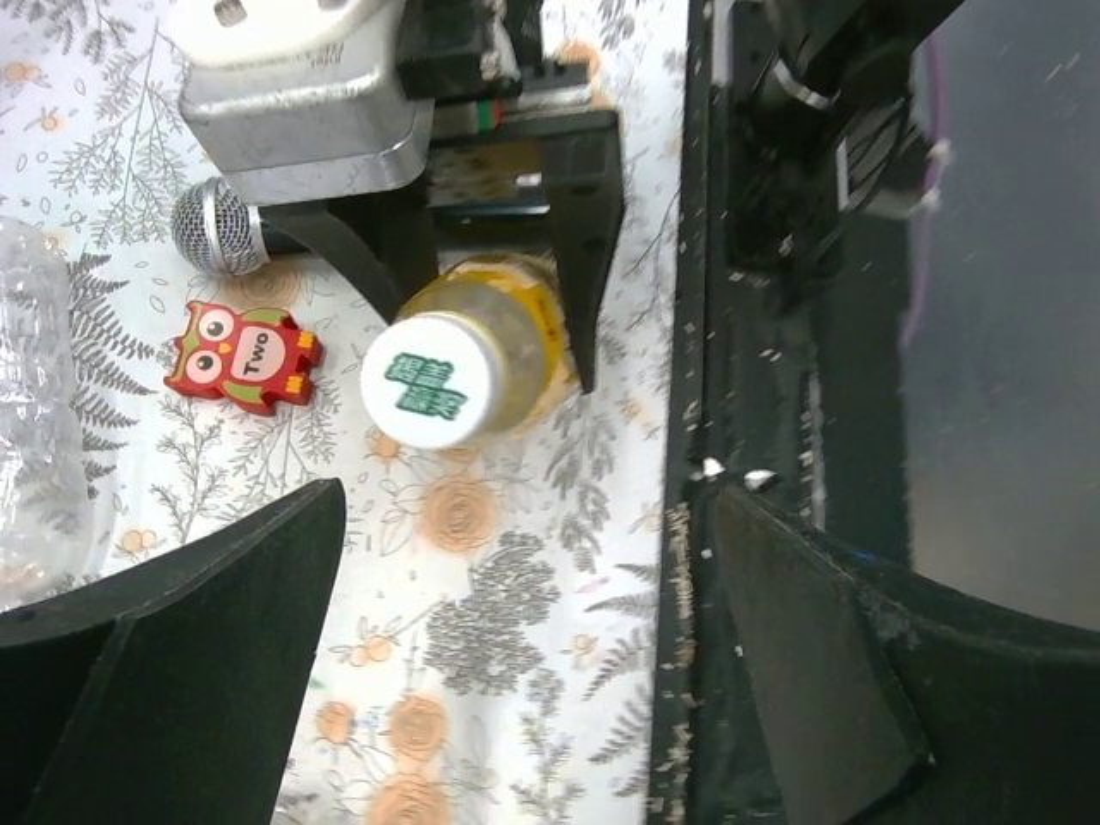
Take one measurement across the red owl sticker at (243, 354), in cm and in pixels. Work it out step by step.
True span ≈ 6.8 cm
Edges: (178, 337), (307, 372)
Span in the image = √((307 - 178)² + (372 - 337)²) = 134 px
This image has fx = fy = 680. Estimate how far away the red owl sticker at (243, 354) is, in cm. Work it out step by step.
Depth = focal length · true span / span in the image = 680 · 6.8 / 134 = 34.5 cm
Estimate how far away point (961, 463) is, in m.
0.387
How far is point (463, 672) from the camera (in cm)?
33.5
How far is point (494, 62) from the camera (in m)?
0.123
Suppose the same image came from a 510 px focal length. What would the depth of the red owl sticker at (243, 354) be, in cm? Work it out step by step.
Depth = focal length · true span / span in the image = 510 · 6.8 / 134 = 25.9 cm
